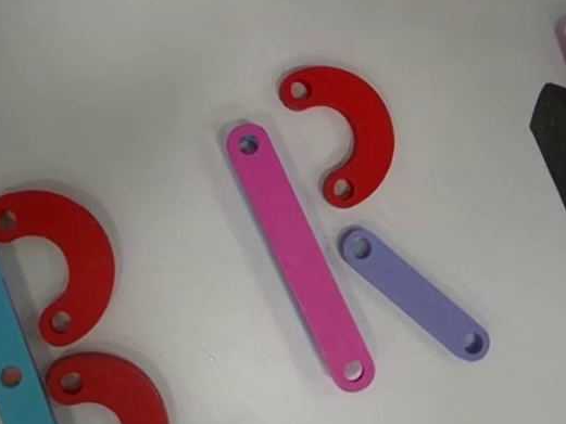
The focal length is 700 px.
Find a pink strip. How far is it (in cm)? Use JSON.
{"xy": [332, 329], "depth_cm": 31.7}
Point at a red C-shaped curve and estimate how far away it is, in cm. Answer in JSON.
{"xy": [328, 87], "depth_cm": 33.6}
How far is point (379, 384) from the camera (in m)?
0.33
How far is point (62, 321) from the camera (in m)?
0.31
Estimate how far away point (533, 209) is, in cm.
34.7
